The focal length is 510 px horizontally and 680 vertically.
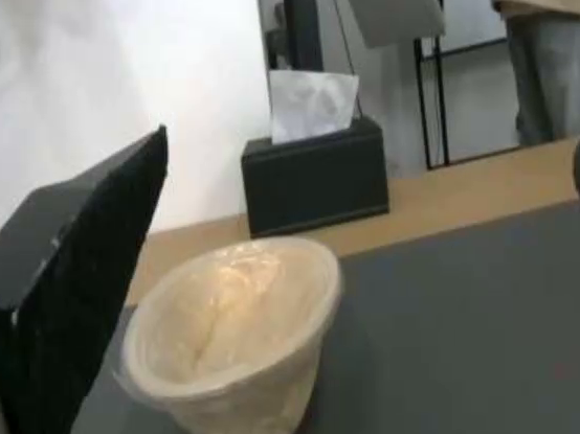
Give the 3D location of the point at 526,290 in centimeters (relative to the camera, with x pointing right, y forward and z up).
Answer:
(22.2, 46.4, -5.2)

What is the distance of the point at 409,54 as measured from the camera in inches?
112.15

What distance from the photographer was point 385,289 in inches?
20.61

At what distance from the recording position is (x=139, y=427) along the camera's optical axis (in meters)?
0.421

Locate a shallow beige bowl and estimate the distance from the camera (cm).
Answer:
(229, 342), 42.4 cm

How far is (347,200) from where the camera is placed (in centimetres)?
71.2

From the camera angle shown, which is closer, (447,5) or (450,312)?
(450,312)

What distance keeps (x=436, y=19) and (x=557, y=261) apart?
142.7 centimetres

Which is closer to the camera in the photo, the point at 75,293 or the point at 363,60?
the point at 75,293

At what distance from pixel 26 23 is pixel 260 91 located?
0.377m

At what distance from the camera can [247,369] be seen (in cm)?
29.2

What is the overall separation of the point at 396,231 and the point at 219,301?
0.943ft

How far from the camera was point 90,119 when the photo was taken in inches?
33.65

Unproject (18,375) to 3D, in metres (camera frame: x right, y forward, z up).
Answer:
(-0.040, 0.081, -0.017)

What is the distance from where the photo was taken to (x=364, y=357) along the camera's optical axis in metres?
0.433

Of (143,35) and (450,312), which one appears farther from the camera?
(143,35)

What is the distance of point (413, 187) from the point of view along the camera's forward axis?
2.626 feet

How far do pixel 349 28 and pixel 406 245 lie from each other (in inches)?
93.21
